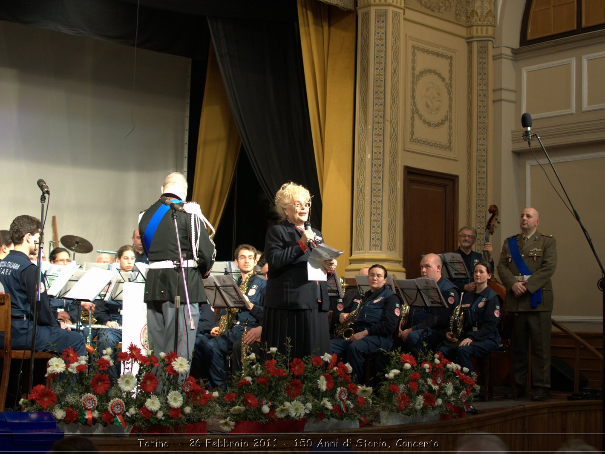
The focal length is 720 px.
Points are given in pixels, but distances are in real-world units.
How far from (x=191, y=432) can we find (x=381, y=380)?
2622mm

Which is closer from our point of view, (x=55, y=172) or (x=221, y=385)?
(x=221, y=385)

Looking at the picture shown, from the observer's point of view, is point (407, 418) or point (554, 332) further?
point (554, 332)

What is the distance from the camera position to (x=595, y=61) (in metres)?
8.77

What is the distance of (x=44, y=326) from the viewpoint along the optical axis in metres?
5.33

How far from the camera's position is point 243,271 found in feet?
22.5

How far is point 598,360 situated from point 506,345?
1.36 meters

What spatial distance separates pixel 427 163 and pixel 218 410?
5.41 m

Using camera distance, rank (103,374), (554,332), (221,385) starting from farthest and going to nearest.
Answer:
(554,332) > (221,385) > (103,374)

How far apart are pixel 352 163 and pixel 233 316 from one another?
2.66 meters

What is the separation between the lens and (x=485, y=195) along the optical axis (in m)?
9.28

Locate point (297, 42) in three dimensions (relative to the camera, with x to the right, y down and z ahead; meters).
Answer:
(-0.06, -2.32, 9.05)

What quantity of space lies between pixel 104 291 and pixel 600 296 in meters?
5.69

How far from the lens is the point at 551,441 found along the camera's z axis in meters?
5.82

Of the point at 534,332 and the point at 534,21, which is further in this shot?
the point at 534,21

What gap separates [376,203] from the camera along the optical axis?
833cm

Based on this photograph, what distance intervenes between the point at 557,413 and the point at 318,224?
144 inches

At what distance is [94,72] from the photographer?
9.33m

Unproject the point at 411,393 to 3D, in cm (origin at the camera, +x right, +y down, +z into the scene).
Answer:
(71, 108, 470)

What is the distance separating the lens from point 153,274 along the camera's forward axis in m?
4.51

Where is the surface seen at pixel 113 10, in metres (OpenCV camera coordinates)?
(-2.22, -2.54, 8.43)

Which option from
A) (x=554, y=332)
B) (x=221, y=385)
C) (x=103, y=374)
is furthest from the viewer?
(x=554, y=332)

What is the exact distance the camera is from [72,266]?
5782 millimetres
